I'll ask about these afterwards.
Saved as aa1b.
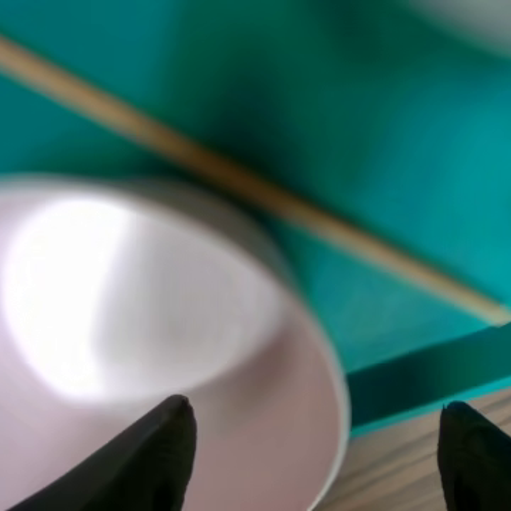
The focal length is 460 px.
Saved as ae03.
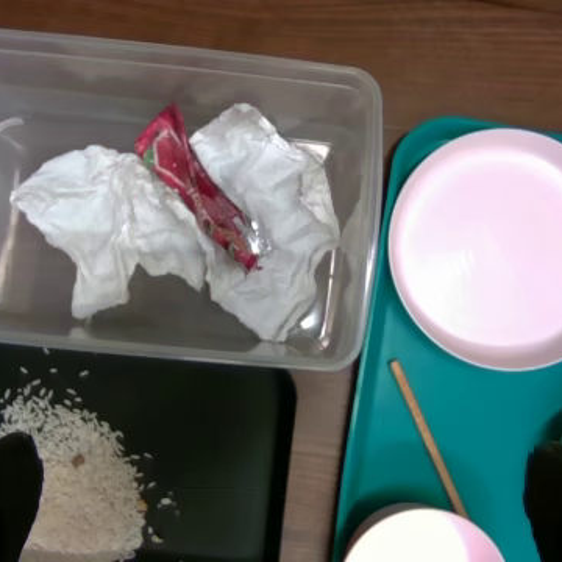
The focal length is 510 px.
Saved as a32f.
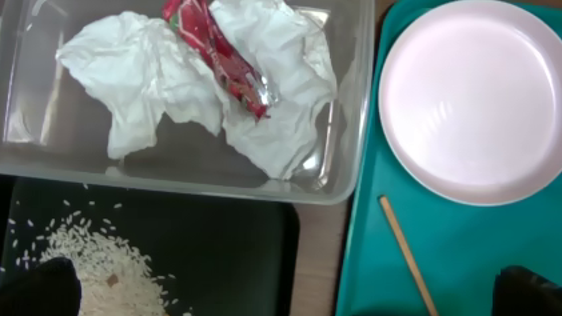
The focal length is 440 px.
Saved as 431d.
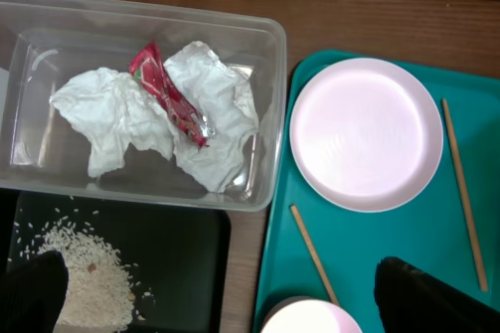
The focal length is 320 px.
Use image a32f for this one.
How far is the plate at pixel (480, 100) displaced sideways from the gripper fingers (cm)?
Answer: Right: 18.1 centimeters.
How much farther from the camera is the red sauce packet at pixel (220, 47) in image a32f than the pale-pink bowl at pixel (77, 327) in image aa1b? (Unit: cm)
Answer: 21.8 centimeters.
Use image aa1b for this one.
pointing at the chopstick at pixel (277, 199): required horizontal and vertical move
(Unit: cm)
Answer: Left: 1.2 centimeters, up: 2.8 centimeters.
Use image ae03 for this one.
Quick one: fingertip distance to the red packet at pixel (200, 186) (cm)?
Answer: 29.3 centimeters.
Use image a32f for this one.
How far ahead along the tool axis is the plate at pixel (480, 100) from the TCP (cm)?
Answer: 30.8 centimeters.
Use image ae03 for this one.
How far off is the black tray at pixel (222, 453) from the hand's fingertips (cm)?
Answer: 31.4 centimeters.
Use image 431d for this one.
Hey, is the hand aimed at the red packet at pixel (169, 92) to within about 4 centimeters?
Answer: No.
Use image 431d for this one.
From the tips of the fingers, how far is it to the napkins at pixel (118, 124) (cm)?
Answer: 31.5 centimeters.
